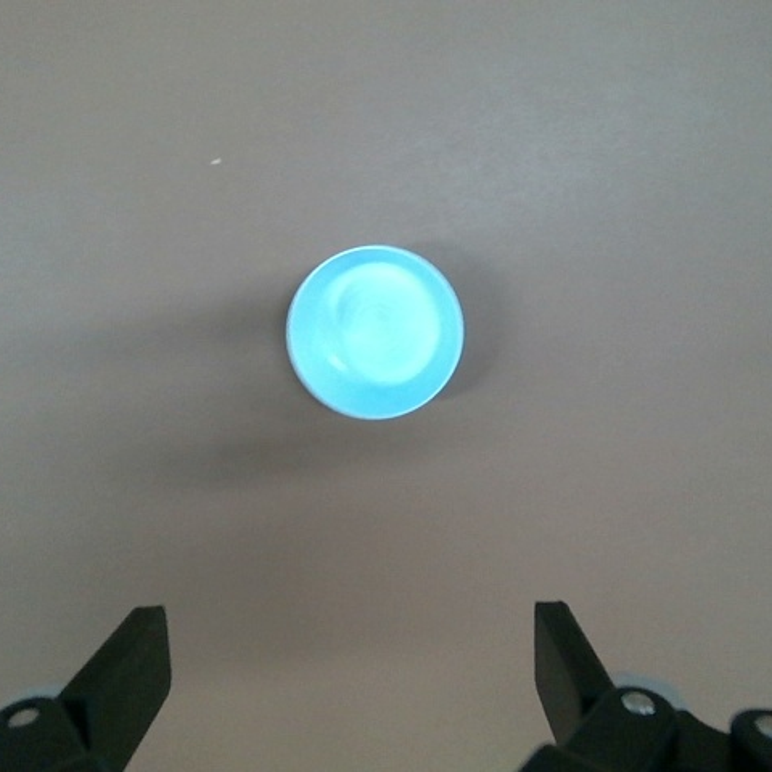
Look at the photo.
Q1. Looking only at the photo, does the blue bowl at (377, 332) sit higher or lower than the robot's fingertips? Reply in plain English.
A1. The blue bowl at (377, 332) is higher in the photo.

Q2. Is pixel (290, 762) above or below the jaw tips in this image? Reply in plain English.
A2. In the image, pixel (290, 762) is below the jaw tips.

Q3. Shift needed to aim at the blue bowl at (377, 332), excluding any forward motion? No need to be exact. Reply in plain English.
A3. That's 2 millimetres to the right and 66 millimetres up.

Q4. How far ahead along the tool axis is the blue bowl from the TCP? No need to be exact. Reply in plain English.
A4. Close to 314 millimetres.

